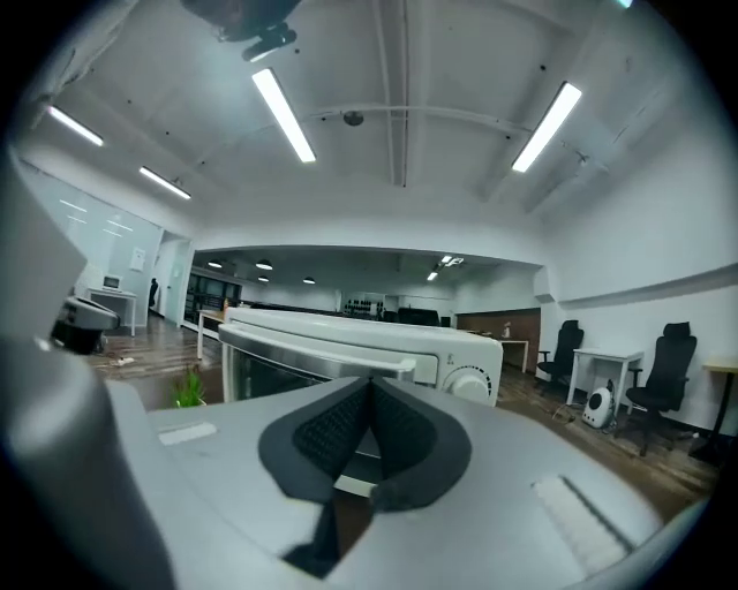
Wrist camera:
Q: depth of the surface at (481,302)
Use m.
A: 4.01 m
Q: What's the depth of the knob in this frame, in m?
A: 0.15 m
Q: Please tell me the depth of the surface at (518,285) as seen from the camera. Use m.
A: 2.97 m
